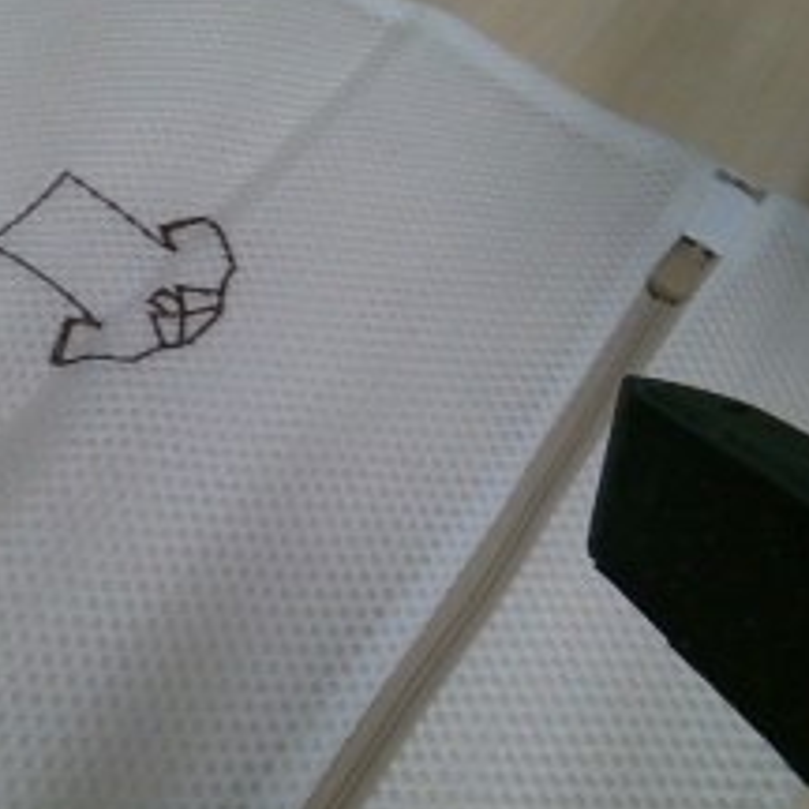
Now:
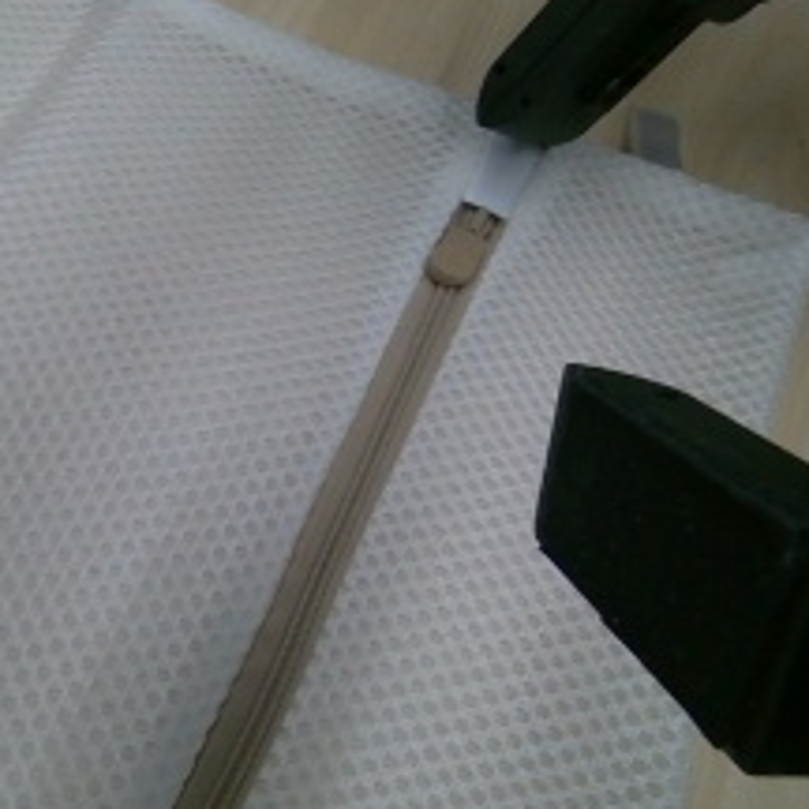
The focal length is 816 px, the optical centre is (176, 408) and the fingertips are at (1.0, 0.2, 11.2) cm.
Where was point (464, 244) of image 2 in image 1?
[682, 268]
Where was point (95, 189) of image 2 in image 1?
[386, 174]
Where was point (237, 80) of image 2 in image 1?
[504, 108]
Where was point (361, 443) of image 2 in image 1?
[572, 425]
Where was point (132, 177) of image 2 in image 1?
[415, 171]
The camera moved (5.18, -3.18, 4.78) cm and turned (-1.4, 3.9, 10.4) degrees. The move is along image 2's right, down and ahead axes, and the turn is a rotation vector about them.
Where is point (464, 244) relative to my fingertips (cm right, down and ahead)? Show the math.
In image 1: (682, 268)
Lens distortion: small
Corrected for the turn = (682, 268) rotated by (1.4, -3.9, -10.4) degrees = (577, 172)
Disparity in x = 577 - 464 = 113 px
Pixels from centre = 577 - 176 = 401 px
Depth = (focal length * move right - pixels from centre * move ahead) / disparity = (816 * 5.18 - 401 * 4.78) / 113 = (4226.88 - 1916.78) / 113 = 2310.1 / 113 = 20.4 cm
Right of the camera = (x - centre x) * depth / focal length = (464 - 176) * 20.4 / 816 = 7.2 cm
Down from the camera = (y - centre y) * depth / focal length = (244 - 408) * 20.4 / 816 = -4.1 cm
Offset = (right, down, depth) - fingertips = (7.2, -4.1, 20.4) - (1.0, 0.2, 11.2) = (6.2, -4.3, 9.2) cm
Between the fingers? no
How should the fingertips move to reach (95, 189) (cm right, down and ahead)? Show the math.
In image 1: (386, 174)
Lens distortion: small
Corrected for the turn = (386, 174) rotated by (1.4, -3.9, -10.4) degrees = (282, 127)
Disparity in x = 282 - 95 = 187 px
Pixels from centre = 282 - 176 = 106 px
Depth = (focal length * move right - pixels from centre * move ahead) / disparity = (816 * 5.18 - 106 * 4.78) / 187 = (4226.88 - 506.68) / 187 = 3720.2 / 187 = 19.9 cm
Right of the camera = (x - centre x) * depth / focal length = (95 - 176) * 19.9 / 816 = -2.0 cm
Down from the camera = (y - centre y) * depth / focal length = (189 - 408) * 19.9 / 816 = -5.3 cm
Offset = (right, down, depth) - fingertips = (-2.0, -5.3, 19.9) - (1.0, 0.2, 11.2) = (-3.0, -5.5, 8.7) cm
Between the fingers? no
